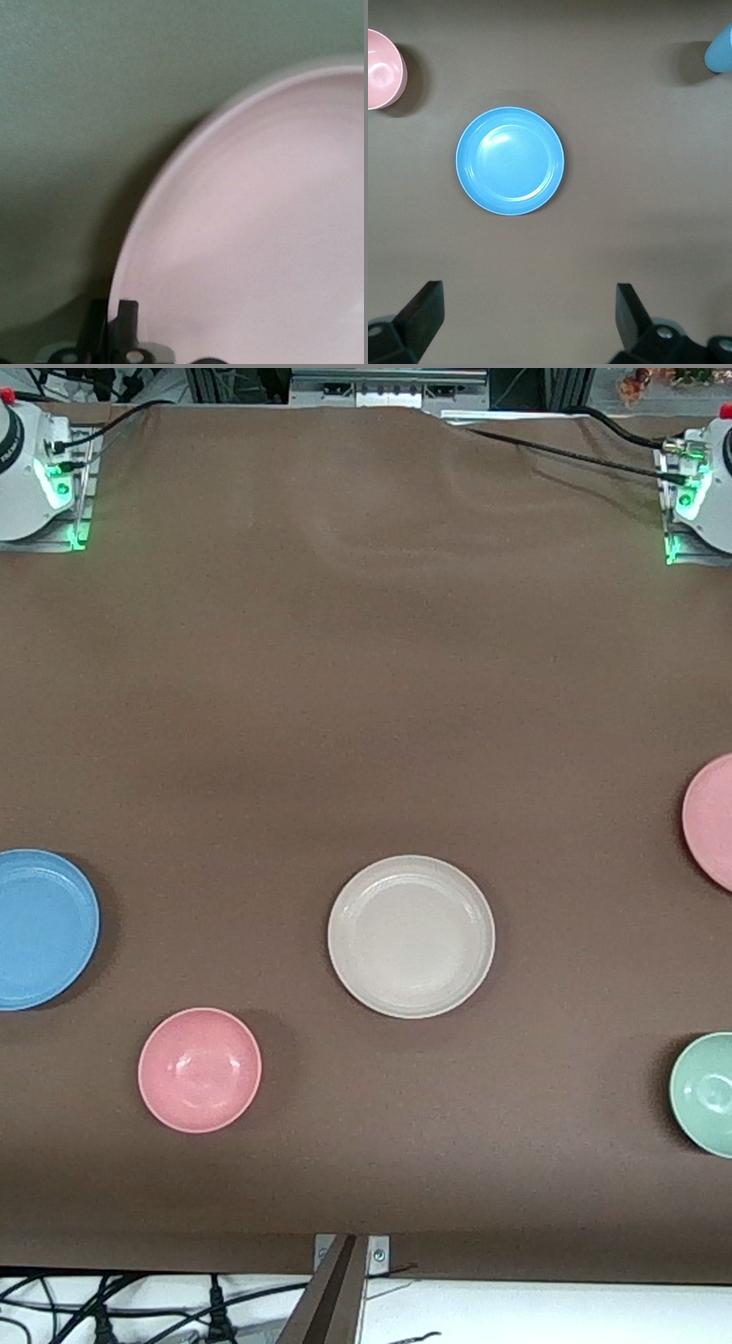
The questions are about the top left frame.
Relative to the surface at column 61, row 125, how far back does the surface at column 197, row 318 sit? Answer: My estimate is 0.030 m.
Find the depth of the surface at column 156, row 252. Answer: Estimated at 0.165 m.
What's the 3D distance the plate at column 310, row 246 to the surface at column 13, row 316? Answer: Approximately 0.129 m.
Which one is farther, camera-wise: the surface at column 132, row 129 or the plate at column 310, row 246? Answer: The plate at column 310, row 246 is the more distant one.
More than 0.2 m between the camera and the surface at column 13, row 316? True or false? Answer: false
